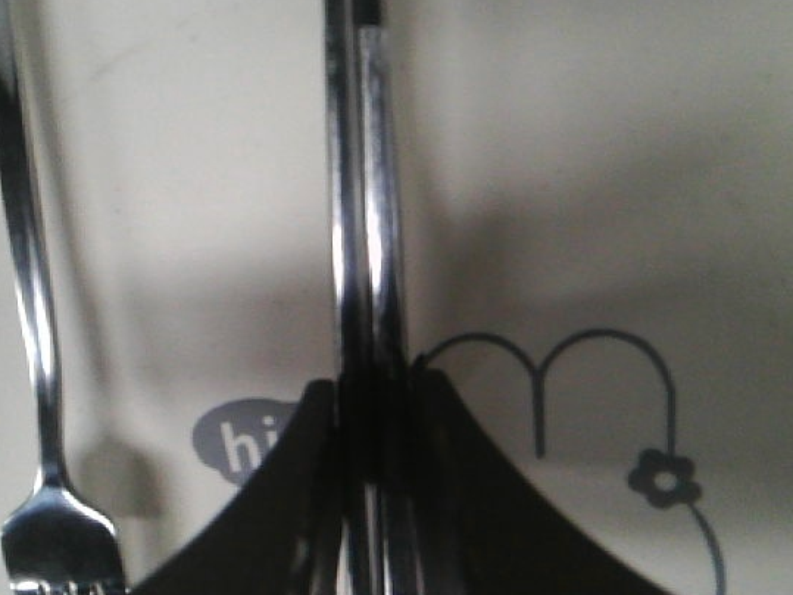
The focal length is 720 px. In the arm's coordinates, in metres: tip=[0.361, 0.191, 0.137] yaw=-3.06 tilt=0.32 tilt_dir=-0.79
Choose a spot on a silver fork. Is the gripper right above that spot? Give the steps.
Silver fork: at (61, 544)
Spot straight below the gripper: (383, 432)
Error right in the image ≈ -0.061 m
Error up in the image ≈ -0.025 m
Image right, in the arm's axes = (cos(yaw), sin(yaw)) = (cos(-3.06), sin(-3.06)) = (-0.997, -0.082)
Image up, in the arm's axes = (-sin(yaw), cos(yaw)) = (0.082, -0.997)
Move = error right × image right + error up × image up = -0.061 × (-0.997, -0.082) + (-0.025) × (0.082, -0.997) = (0.059, 0.030) m
Target = tip + move = (0.361, 0.191) + (0.059, 0.030) = (0.420, 0.221) m
Distance to move = √(0.059² + 0.030²) = 0.066 m
Lined up (within 0.02 m)? 0.066 ≥ 0.02, so no
